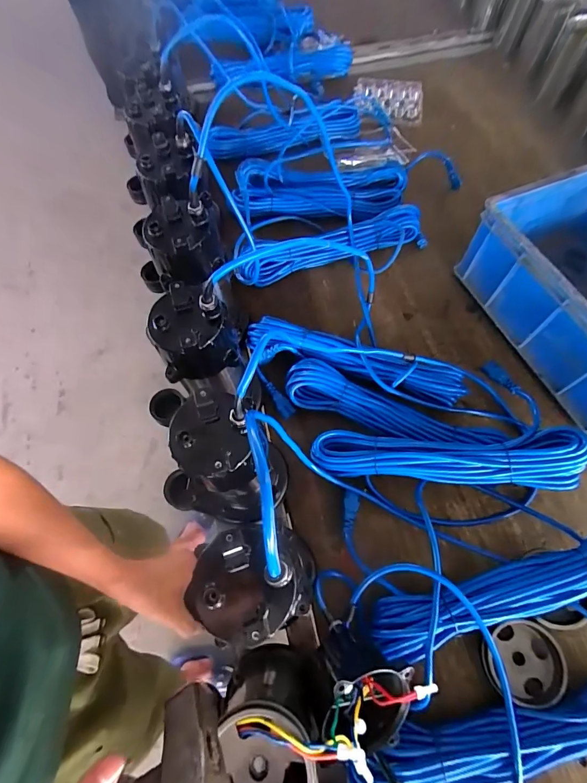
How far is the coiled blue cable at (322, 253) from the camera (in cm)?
71.0
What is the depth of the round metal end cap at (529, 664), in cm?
44.9
